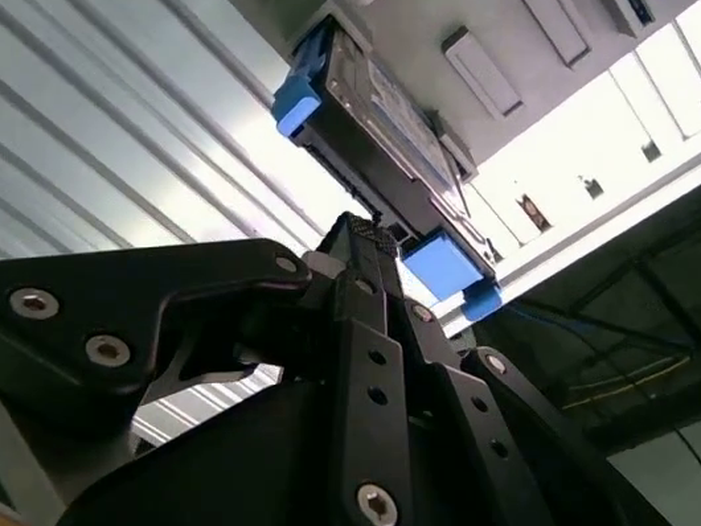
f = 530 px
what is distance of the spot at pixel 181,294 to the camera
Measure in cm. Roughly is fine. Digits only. 9
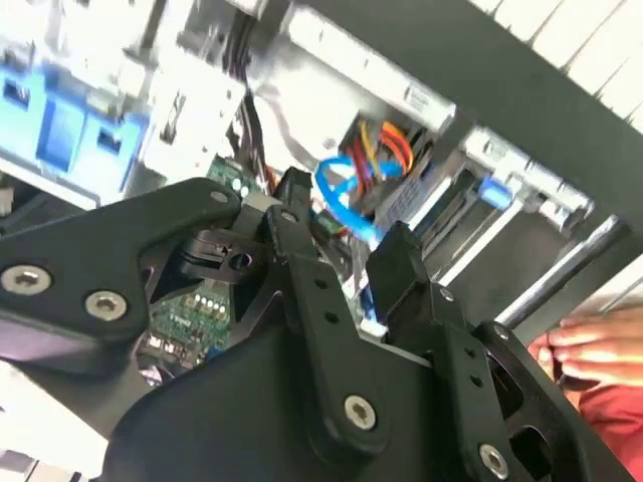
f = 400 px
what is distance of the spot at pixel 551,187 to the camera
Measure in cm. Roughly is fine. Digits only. 20
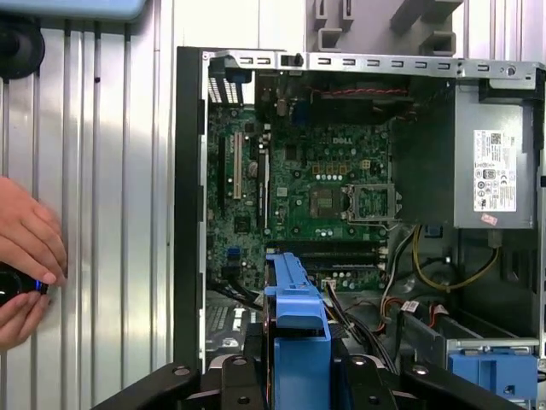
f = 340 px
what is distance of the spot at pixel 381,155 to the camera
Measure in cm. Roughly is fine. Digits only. 46
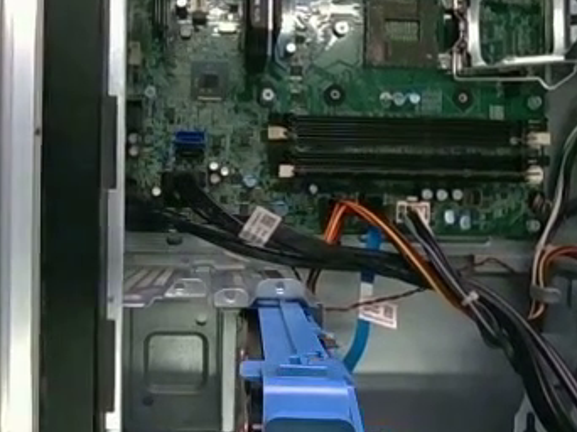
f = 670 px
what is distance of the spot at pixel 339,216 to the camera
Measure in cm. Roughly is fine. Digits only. 35
